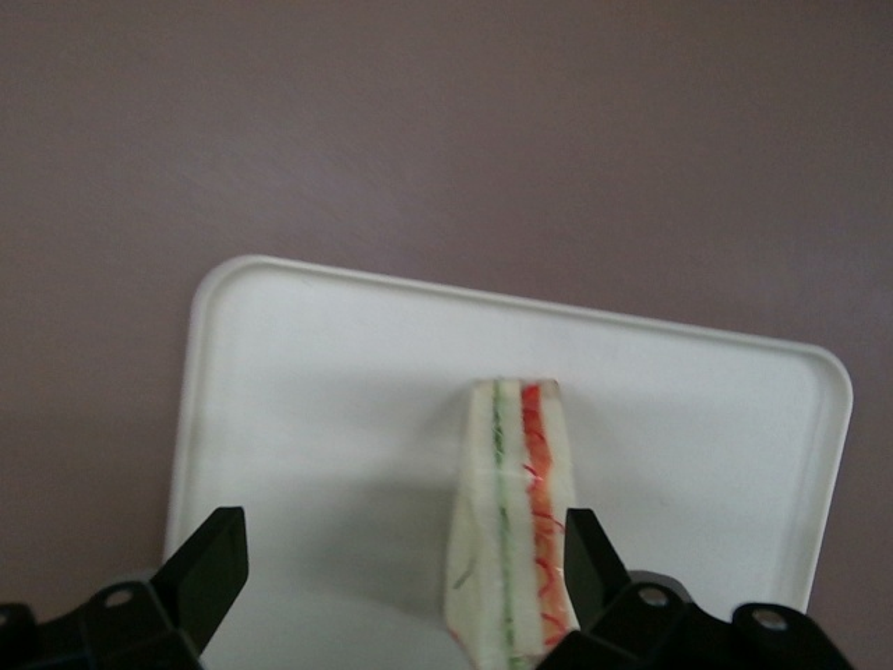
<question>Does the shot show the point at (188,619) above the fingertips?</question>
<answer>no</answer>
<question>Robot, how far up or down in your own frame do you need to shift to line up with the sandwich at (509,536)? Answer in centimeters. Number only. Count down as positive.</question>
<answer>4.5</answer>
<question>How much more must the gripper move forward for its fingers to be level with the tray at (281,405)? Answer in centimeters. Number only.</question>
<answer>14.0</answer>
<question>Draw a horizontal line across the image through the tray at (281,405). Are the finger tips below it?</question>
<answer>yes</answer>
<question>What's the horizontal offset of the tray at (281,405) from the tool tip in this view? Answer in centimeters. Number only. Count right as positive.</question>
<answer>-8.2</answer>
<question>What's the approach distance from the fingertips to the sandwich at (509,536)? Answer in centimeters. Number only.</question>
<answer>6.8</answer>
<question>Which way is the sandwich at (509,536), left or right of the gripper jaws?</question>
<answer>right</answer>
